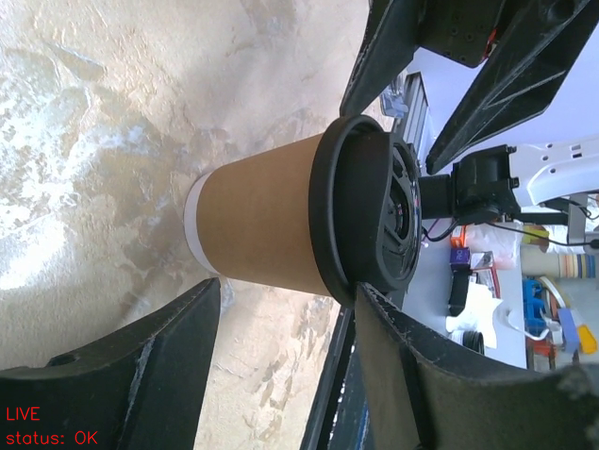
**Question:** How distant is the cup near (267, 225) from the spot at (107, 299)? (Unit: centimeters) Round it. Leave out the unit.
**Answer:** 8

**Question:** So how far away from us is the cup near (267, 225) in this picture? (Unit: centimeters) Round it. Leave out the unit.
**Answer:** 16

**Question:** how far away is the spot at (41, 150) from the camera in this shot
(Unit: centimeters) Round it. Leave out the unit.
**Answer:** 14

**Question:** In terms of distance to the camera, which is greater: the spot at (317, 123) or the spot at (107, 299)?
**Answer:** spot at (317, 123)

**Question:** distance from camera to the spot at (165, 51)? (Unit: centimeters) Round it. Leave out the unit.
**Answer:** 19

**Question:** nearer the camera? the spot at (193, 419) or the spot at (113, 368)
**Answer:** spot at (113, 368)

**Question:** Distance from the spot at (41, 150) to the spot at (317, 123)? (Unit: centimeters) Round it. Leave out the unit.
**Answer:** 23

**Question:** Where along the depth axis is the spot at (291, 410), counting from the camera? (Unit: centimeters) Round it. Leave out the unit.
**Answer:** 27

